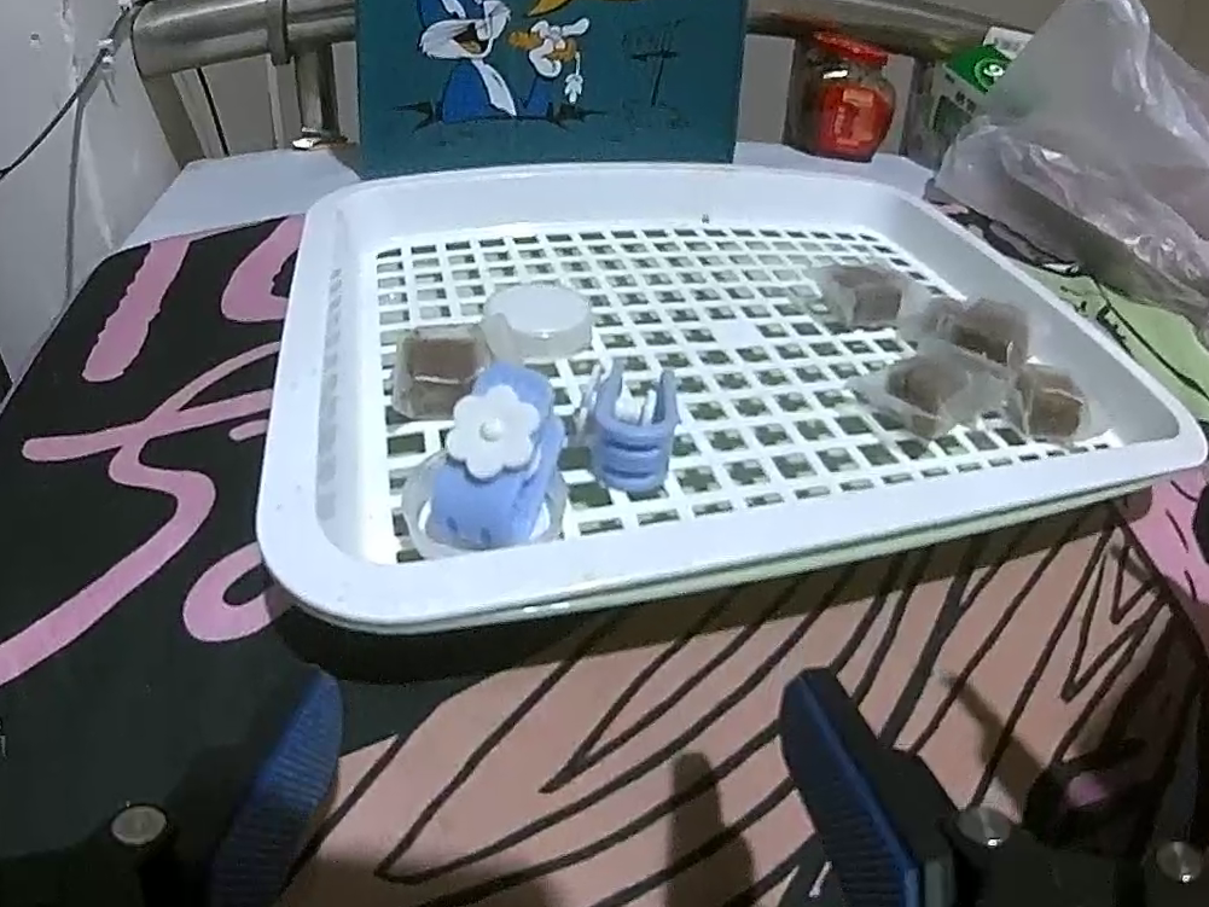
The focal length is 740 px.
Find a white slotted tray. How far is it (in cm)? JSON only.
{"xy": [693, 265], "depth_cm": 31.7}
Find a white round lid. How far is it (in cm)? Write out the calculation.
Position in the image: (525, 319)
Edge pixels: (481, 323), (592, 323)
Apparent size = 592 − 481 = 111 px
Actual size ≈ 3.8 cm
Depth = focal length × actual size / apparent size = 740 × 3.8 / 111 = 25.3 cm
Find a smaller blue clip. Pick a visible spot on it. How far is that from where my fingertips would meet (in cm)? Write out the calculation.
Where the fingertips would meet: at (560, 672), depth ≈ 13.1 cm
Smaller blue clip: at (627, 451), depth ≈ 19.4 cm
Ahead = object depth − fingertip depth = 19.4 − 13.1 = 6.3 cm
Right of the fingertips ≈ 1.8 cm
Down from the fingertips ≈ -4.2 cm
Straight-line distance = √(ahead² + right² + down²) = √(6.3² + 1.8² + (-4.2)²) = 7.8 cm
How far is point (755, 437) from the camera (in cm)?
22.3
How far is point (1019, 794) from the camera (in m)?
0.142
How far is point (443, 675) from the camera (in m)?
0.169
